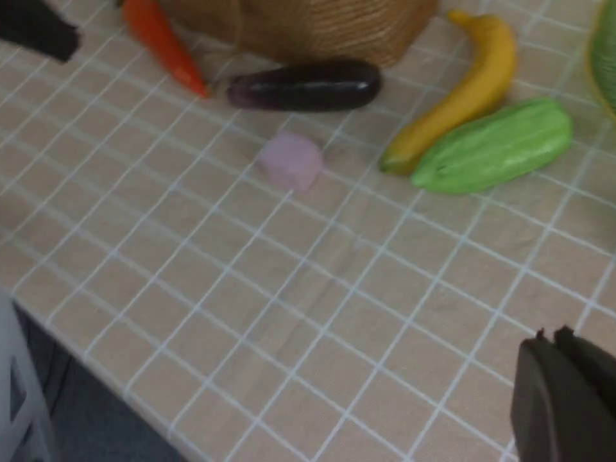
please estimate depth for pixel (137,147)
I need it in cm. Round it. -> 55
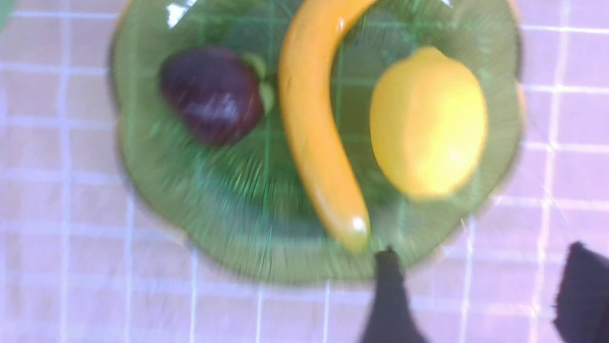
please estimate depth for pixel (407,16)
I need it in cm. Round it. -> 29
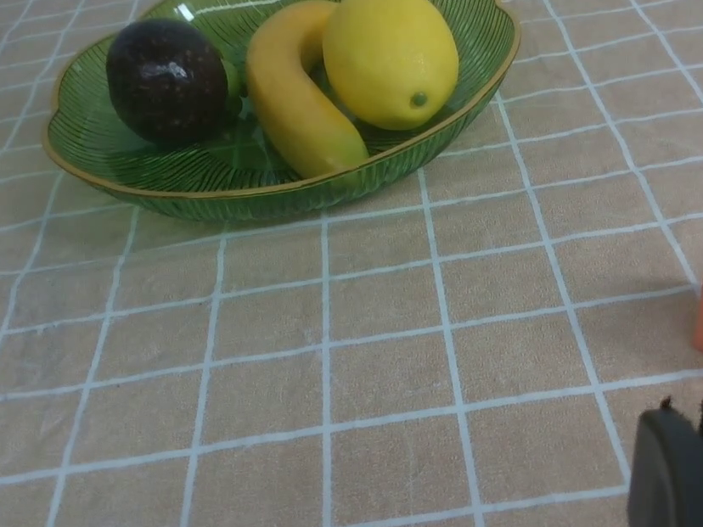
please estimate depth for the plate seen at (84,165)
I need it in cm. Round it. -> 39
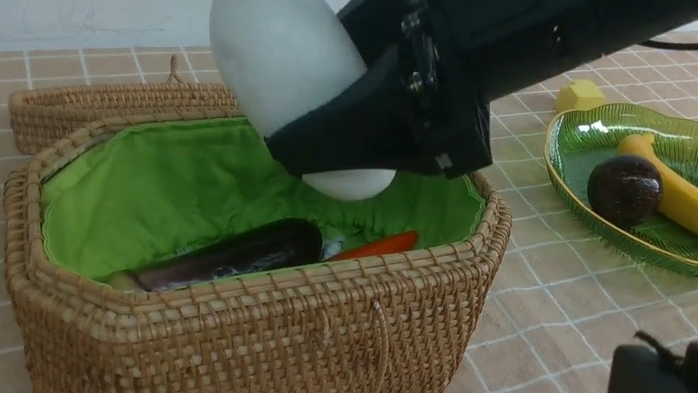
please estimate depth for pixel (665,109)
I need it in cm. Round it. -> 88
